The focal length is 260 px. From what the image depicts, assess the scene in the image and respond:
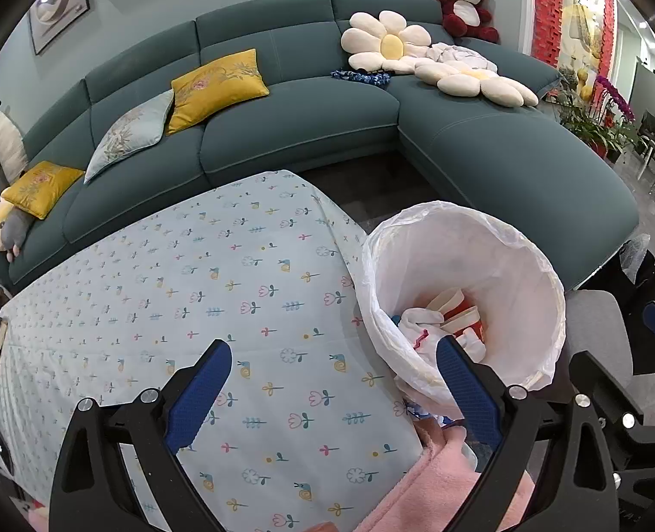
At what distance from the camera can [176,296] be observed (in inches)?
12.19

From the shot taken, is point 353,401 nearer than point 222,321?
Yes

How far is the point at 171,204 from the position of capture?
30.30 inches

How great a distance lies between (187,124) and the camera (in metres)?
0.789

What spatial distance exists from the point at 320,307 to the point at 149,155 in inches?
34.27

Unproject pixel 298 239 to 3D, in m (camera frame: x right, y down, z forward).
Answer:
(-0.038, -0.034, 0.341)

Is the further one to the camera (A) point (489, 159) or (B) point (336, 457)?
(A) point (489, 159)

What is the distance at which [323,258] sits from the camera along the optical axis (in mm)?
318

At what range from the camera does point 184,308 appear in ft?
0.974

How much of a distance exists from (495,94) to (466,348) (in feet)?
2.636

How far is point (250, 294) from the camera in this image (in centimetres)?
30.0

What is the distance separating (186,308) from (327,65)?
4.057ft

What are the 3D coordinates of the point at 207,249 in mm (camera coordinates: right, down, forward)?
(-173, -23, 353)

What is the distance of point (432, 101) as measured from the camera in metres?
0.690

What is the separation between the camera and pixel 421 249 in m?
0.352

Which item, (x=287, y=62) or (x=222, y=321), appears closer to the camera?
(x=222, y=321)

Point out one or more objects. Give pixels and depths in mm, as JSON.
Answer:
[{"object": "table", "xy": [116, 328], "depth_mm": 288}, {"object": "flowered cloth", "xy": [254, 285], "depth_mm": 306}]

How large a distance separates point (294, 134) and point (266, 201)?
46.6 cm
